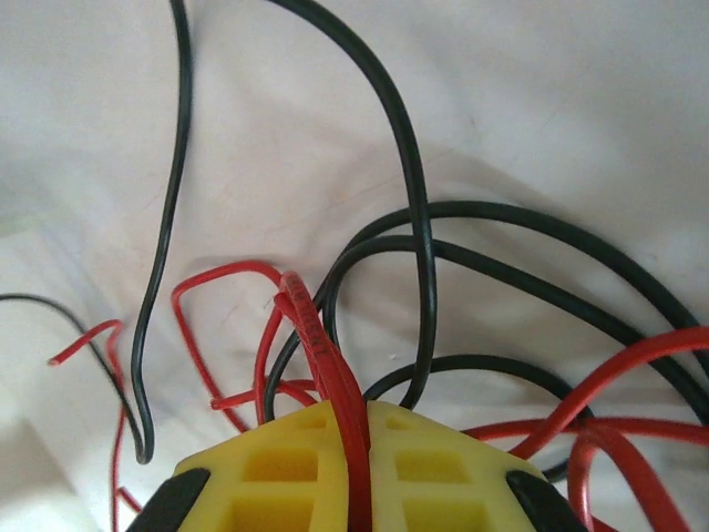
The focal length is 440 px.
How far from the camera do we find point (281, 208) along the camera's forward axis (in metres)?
0.112

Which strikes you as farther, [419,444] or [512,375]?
[512,375]

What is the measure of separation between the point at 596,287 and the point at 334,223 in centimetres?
5.7

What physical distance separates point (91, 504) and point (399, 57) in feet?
1.931

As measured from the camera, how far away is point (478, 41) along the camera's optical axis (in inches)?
2.76

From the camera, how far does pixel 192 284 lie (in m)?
0.149

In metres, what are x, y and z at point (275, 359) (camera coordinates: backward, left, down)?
(-0.141, 0.025, 0.030)

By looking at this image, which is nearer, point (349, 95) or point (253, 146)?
point (349, 95)

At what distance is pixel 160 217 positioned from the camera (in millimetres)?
147

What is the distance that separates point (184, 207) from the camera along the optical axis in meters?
0.136

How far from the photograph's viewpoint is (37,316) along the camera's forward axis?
284 mm

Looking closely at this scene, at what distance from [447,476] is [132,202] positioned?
13.7 cm

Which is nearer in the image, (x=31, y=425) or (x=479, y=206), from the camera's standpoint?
(x=479, y=206)

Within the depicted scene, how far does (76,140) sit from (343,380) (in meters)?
0.146

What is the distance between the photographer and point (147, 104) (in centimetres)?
12.5

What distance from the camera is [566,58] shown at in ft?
0.211

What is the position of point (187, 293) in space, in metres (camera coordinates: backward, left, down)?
(-0.158, 0.060, 0.010)
